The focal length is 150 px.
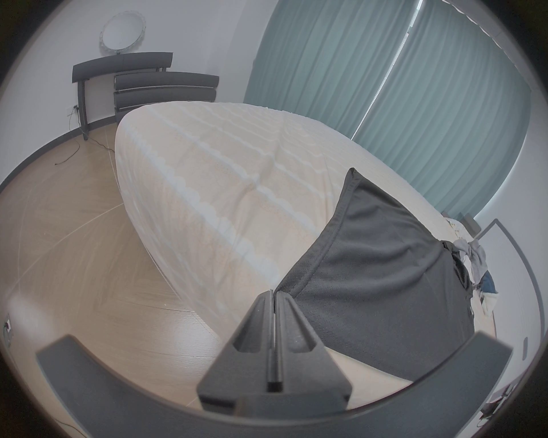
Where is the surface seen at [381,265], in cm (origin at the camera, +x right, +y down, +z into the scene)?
(13.9, 5.9, 16.0)

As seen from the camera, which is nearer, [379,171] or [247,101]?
[379,171]

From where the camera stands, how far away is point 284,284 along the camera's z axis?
0.350ft

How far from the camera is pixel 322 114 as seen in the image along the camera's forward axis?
144.8 cm

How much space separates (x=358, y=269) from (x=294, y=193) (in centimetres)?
12.5

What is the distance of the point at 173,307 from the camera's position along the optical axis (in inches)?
14.01

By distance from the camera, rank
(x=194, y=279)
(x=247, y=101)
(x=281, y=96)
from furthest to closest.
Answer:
(x=247, y=101) > (x=281, y=96) > (x=194, y=279)

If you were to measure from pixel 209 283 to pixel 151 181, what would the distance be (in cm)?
14.8

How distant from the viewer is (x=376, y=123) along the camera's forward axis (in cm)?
116.2

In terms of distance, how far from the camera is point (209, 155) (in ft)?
0.631

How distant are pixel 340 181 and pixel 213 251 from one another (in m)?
0.276

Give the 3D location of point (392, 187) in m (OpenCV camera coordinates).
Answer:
(0.499, -0.134, 0.506)

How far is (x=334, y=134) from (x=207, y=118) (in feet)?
2.857

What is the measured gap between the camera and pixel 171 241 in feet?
0.490

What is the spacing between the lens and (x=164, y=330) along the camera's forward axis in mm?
305

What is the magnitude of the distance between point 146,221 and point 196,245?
0.571 feet

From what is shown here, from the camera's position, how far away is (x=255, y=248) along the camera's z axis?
0.422 feet

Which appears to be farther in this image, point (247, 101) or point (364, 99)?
point (247, 101)

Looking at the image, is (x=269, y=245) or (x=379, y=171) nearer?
(x=269, y=245)

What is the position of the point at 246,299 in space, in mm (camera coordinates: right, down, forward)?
(-23, 68, 114)

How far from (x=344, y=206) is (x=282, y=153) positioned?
157 millimetres

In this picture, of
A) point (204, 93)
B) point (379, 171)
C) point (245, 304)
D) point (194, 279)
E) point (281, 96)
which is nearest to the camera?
point (245, 304)

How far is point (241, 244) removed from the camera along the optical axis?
5.02 inches
